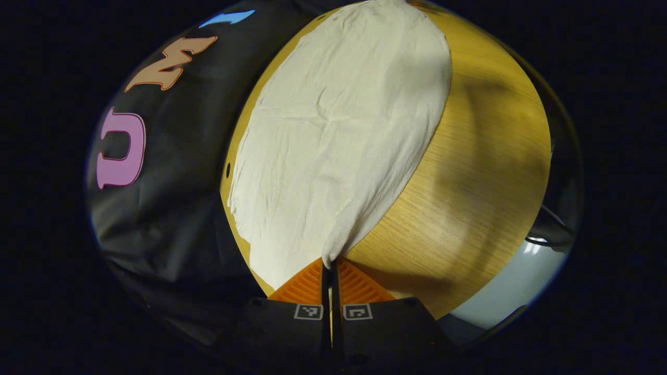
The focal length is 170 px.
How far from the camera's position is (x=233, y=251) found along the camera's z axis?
570 mm

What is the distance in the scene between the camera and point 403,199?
0.10 meters

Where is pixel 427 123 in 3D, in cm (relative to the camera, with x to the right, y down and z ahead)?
(6.0, -4.9, 8.7)

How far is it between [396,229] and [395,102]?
104mm

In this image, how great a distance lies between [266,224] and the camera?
0.720 ft

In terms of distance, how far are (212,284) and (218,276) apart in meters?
0.05

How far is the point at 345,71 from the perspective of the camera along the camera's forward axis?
13.8 centimetres

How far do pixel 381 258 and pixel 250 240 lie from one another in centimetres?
24.7

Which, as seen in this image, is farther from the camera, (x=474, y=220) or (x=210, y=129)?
(x=210, y=129)

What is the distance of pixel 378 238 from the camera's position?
0.11 m

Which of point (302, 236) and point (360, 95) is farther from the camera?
point (302, 236)

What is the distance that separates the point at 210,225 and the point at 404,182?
2.235 ft

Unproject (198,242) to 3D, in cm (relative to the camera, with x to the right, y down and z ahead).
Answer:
(-51.4, 22.5, 45.2)

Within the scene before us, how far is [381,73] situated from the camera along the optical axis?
0.11m

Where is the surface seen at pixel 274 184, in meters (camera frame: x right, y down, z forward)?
(-0.076, -0.010, 0.208)

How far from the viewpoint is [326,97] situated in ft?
0.51

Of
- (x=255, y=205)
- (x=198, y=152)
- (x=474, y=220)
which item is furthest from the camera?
(x=198, y=152)

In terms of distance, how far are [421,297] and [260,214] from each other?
9.18 inches

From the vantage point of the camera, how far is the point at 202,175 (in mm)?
465

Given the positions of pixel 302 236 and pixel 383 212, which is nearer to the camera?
pixel 383 212

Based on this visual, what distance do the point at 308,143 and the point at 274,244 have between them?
0.497 ft

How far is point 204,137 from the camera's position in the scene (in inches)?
16.42

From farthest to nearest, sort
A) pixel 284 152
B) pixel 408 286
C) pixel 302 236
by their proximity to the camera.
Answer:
1. pixel 284 152
2. pixel 302 236
3. pixel 408 286
